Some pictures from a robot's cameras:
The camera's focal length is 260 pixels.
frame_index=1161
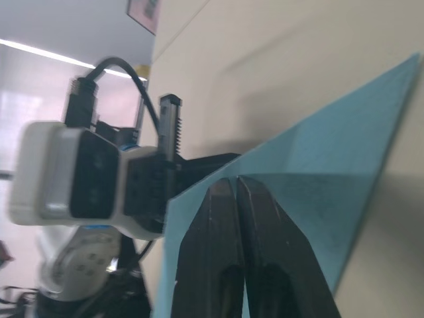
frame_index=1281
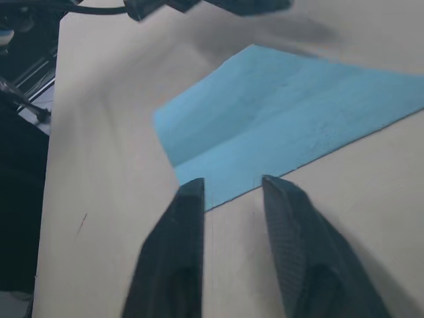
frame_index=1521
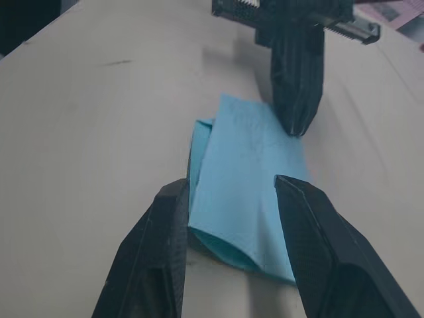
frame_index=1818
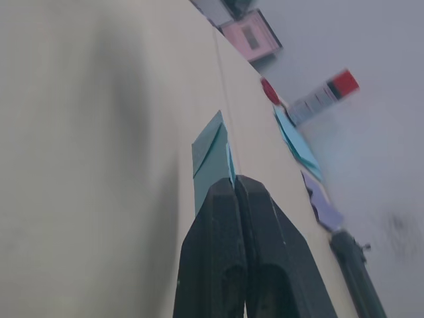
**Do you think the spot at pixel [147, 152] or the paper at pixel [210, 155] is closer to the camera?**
The paper at pixel [210, 155]

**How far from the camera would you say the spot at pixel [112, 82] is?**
22.5 cm

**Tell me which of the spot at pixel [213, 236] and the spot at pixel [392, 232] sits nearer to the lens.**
The spot at pixel [213, 236]

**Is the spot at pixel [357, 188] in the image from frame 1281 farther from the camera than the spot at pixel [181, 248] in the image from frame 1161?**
Yes

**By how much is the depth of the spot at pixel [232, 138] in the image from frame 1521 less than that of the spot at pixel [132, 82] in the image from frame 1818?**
11.5 cm

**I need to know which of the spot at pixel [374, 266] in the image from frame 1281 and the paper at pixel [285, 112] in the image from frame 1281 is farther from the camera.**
The paper at pixel [285, 112] in the image from frame 1281

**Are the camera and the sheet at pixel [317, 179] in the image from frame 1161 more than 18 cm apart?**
No

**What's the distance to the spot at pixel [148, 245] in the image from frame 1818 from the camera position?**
17.0 cm

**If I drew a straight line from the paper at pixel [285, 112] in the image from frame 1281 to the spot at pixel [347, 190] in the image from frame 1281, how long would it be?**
5.6 cm

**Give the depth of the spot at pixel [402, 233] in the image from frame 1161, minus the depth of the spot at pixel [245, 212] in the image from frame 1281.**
-4.7 cm

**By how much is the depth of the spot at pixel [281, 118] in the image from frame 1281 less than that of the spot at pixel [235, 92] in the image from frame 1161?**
5.3 cm

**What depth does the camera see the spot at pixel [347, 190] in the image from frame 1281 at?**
11.6 cm

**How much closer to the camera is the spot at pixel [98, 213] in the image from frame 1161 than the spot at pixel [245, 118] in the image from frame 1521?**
2.0 cm

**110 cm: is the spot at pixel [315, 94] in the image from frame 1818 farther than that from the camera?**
No

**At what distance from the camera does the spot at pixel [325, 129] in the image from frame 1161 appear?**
10.4 cm

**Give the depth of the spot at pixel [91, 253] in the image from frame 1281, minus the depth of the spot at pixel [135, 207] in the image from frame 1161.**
3.0 cm

